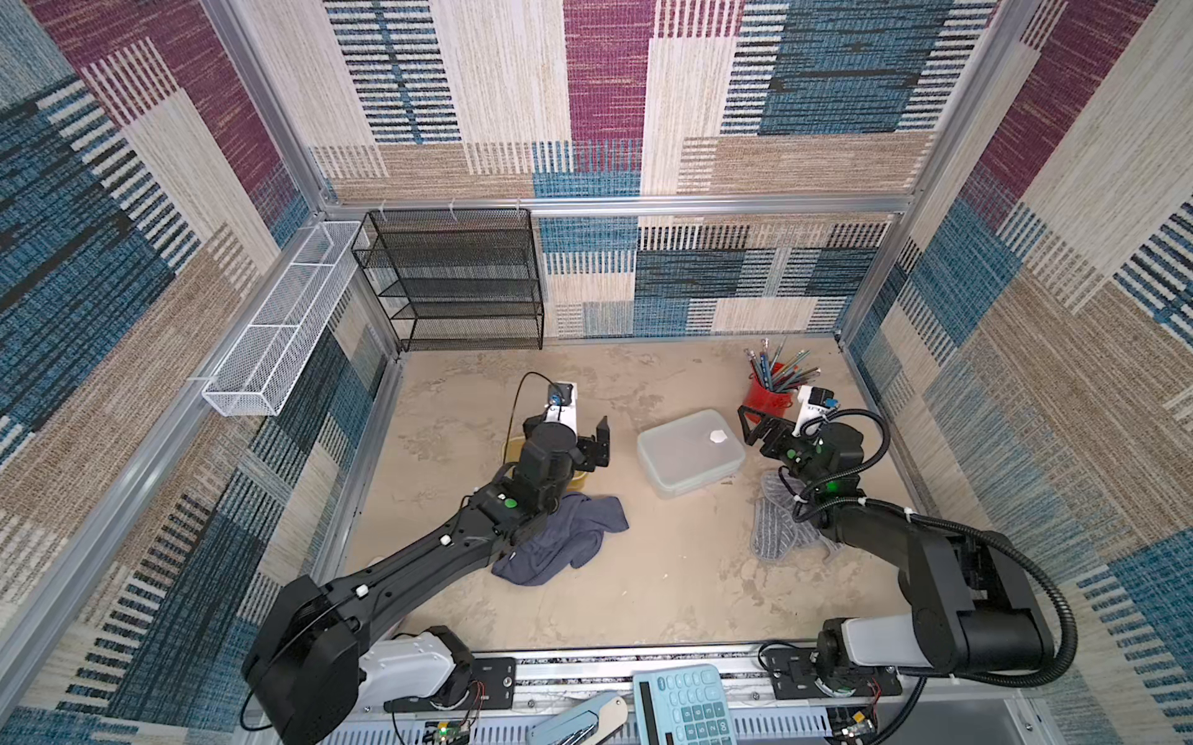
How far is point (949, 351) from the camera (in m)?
0.90
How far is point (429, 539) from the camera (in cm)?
51.8
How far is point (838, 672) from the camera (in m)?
0.69
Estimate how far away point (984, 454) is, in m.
0.82
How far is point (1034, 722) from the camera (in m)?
0.72
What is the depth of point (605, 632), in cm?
79.8
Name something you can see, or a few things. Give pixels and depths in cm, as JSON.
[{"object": "black mesh shelf rack", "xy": [438, 279], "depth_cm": 111.3}, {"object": "teal calculator", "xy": [670, 701], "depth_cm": 71.5}]
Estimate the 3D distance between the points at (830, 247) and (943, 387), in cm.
38.2
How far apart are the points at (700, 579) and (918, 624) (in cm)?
41.5
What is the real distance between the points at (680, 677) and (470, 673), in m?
0.32
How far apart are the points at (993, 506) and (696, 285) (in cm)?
72.0
